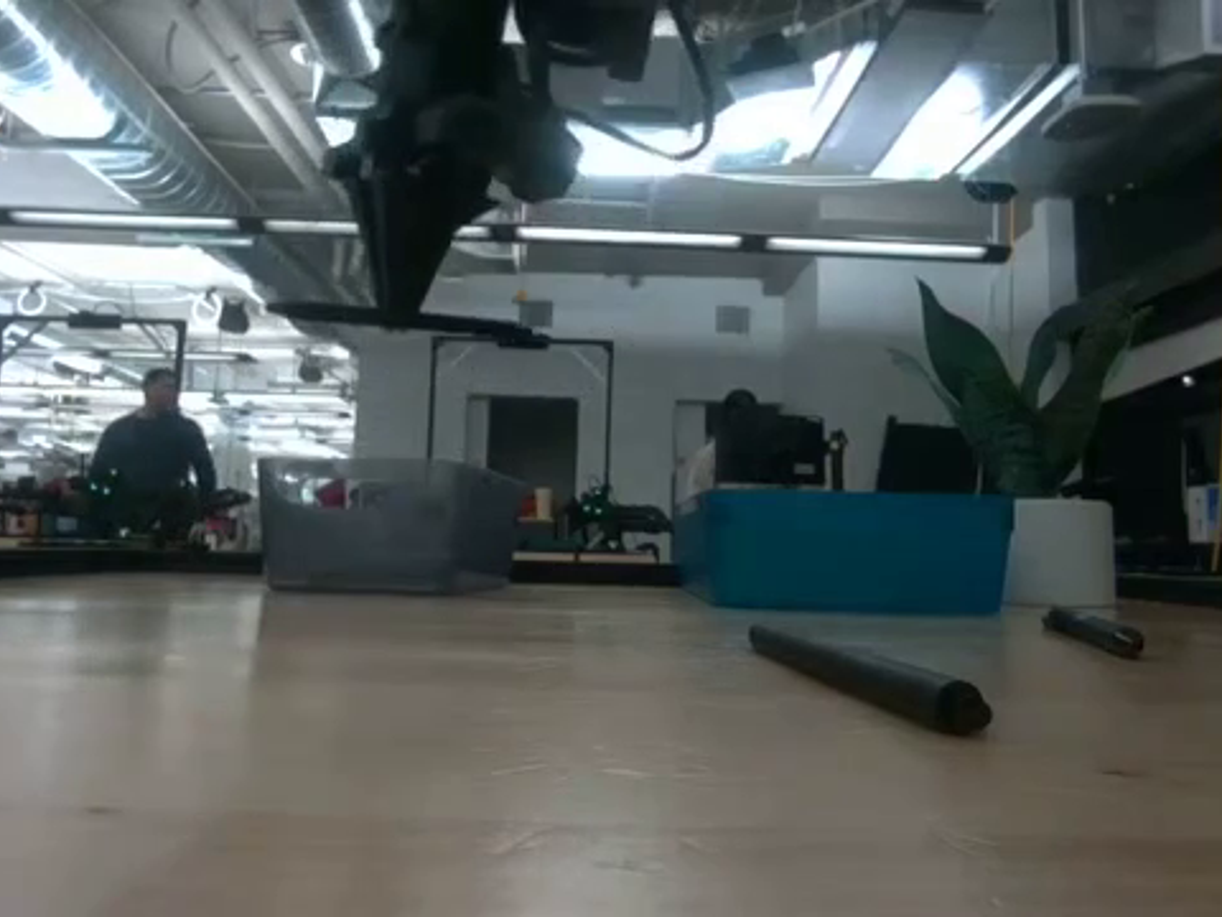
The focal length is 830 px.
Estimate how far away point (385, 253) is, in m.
0.41
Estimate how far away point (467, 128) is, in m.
0.34
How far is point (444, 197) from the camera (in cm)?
40.4
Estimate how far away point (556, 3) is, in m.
0.40
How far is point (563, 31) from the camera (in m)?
0.41
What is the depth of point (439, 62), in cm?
39.6
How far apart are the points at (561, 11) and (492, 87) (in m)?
0.05
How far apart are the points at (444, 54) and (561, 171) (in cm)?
8.2
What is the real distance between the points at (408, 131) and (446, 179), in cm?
4.0
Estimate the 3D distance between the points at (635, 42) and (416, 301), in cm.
16.9
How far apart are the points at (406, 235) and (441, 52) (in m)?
0.09
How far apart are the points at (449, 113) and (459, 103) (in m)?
0.006
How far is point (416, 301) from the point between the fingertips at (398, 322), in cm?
1.6
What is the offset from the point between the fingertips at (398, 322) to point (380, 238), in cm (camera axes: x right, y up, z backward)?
-0.3, 3.7, 2.5
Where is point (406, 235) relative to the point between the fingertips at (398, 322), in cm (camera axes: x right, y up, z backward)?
0.9, 3.9, 2.4
